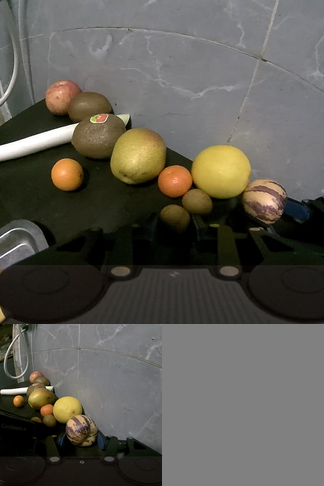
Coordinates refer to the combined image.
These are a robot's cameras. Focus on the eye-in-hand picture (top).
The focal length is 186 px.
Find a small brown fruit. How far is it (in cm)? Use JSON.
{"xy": [175, 217], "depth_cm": 15.3}
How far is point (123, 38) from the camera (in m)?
0.170
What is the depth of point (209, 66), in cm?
14.9
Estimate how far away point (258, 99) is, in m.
0.146
